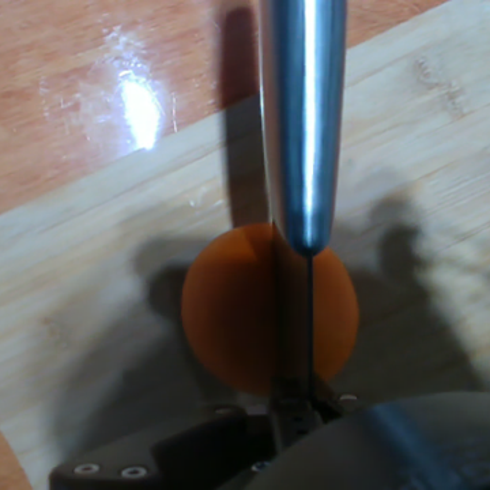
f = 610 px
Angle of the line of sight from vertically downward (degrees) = 10 deg
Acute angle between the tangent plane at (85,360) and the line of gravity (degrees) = 90 deg
